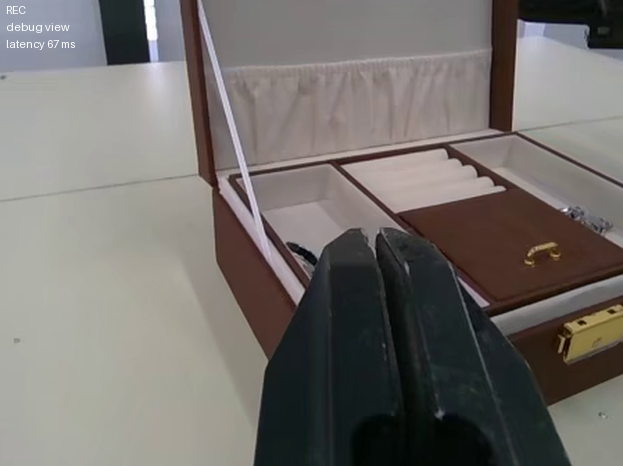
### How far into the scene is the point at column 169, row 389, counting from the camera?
Around 25.0 cm

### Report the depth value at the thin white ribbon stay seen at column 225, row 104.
Around 29.1 cm

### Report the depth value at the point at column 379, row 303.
Around 7.2 cm

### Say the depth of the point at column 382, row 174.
Around 31.9 cm

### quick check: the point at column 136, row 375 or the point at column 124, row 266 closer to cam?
The point at column 136, row 375

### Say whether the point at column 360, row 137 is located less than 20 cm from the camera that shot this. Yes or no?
No

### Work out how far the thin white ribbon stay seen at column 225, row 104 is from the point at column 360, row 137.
Around 10.6 cm

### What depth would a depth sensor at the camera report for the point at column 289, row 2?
Around 32.0 cm

